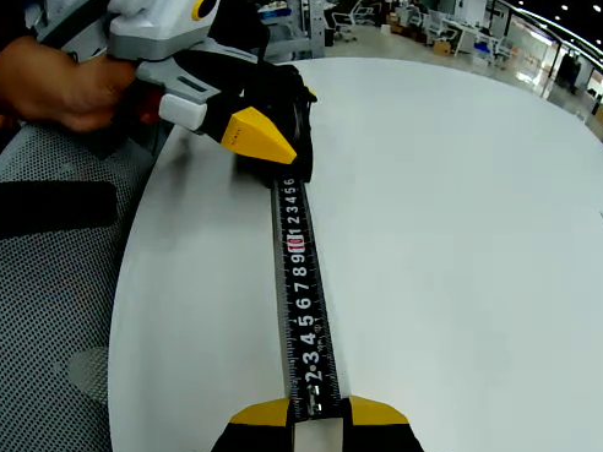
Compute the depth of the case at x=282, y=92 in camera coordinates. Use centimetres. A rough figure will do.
Looks like 19 centimetres.
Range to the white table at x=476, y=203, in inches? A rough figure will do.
It's about 7 inches away.
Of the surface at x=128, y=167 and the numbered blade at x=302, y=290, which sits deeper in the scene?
I think the surface at x=128, y=167.
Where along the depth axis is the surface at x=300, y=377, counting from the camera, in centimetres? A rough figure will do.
Estimated at 10 centimetres.
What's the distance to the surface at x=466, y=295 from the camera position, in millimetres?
Close to 135 millimetres.
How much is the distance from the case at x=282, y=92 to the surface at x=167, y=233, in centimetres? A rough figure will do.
Close to 14 centimetres.
